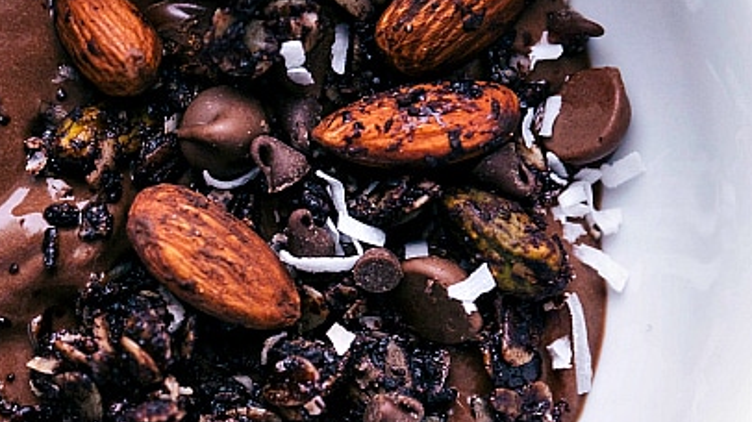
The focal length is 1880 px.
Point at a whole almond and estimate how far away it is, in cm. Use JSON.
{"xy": [421, 124], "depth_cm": 20.1}
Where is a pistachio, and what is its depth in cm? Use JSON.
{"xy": [510, 241], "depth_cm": 20.3}
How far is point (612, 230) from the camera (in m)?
0.209
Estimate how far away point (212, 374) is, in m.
0.206
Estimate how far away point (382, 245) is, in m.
0.206
